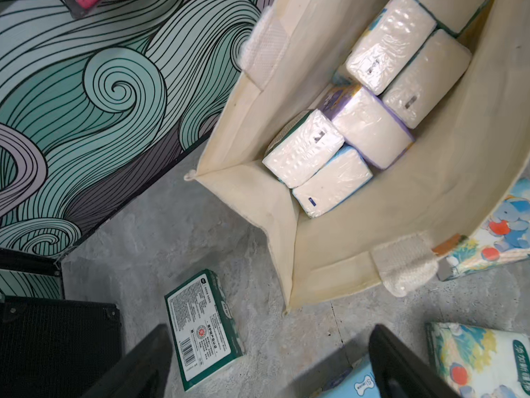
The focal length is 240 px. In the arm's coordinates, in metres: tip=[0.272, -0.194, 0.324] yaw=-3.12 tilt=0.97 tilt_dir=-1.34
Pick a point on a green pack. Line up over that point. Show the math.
Green pack: pixel (203, 328)
Spot straight below the gripper: (329, 326)
Offset right in the picture: about -0.189 m
Offset up in the picture: about -0.001 m
Picture right, in the arm's axes = (cos(yaw), sin(yaw)) = (cos(-3.12), sin(-3.12)) = (-1.000, -0.022)
Picture up, in the arm's axes = (-sin(yaw), cos(yaw)) = (0.022, -1.000)
Move = offset right * picture right + offset up * picture up = -0.189 * (-1.000, -0.022) + (-0.001) * (0.022, -1.000) = (0.189, 0.005) m
New position = tip + move = (0.272, -0.194) + (0.189, 0.005) = (0.461, -0.189) m
Distance to move = sqrt(0.189^2 + 0.005^2) = 0.189 m
Lined up to begin with (within 0.02 m)? 0.189 >= 0.02, so no
